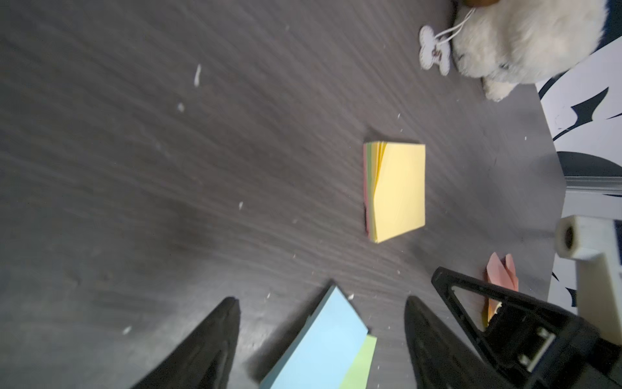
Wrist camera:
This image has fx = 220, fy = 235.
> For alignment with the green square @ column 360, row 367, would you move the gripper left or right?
right
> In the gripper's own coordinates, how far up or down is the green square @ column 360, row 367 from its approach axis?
4.3 inches down
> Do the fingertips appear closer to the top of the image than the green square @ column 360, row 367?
yes
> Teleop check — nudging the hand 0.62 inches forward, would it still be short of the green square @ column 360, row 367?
yes
